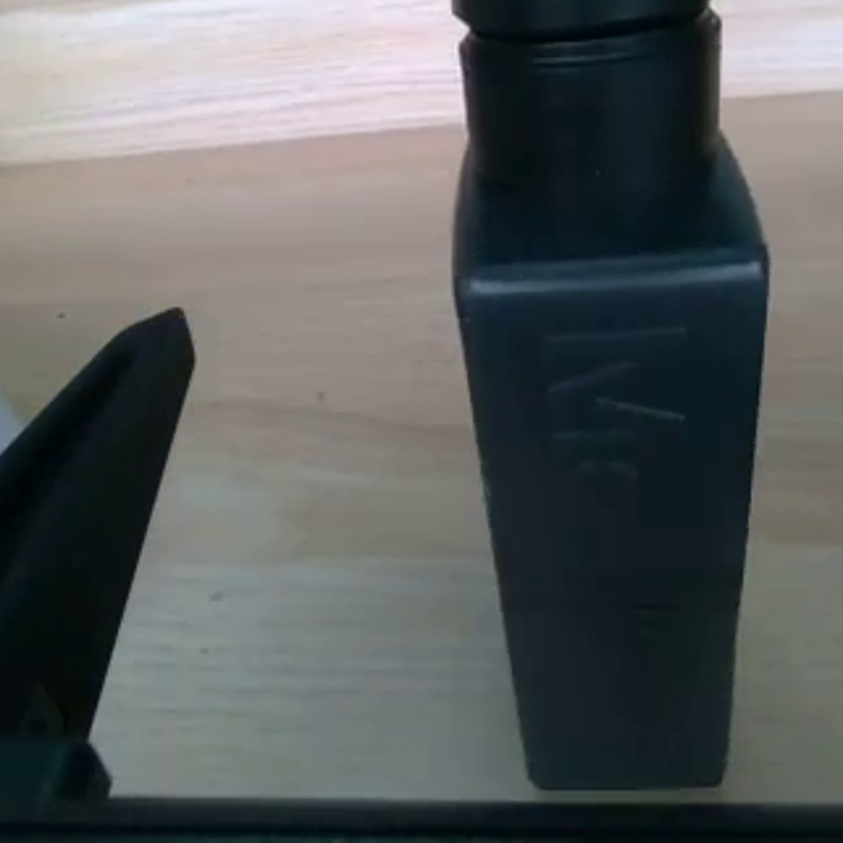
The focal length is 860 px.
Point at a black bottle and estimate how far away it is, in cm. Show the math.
Location: (607, 424)
Edges: (462, 346), (761, 338)
Span in pixels = √((761 - 462)² + (346 - 338)²) = 299 px
Real span ≈ 3.1 cm
Distance = focal length × real span / span in pixels = 860 × 3.1 / 299 = 8.9 cm
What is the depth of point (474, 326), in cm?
8.9
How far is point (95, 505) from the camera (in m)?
0.09
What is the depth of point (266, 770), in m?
0.16
